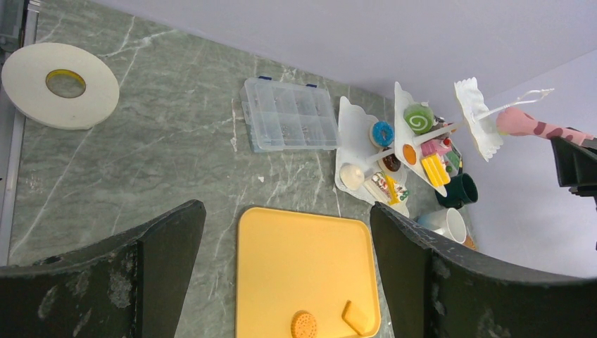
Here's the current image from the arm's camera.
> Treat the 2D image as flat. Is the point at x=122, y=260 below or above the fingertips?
Below
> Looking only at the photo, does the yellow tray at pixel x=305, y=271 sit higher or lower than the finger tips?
Lower
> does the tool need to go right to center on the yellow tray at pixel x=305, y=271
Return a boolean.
True
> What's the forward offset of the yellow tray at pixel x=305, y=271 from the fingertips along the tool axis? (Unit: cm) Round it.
Approx. 12 centimetres
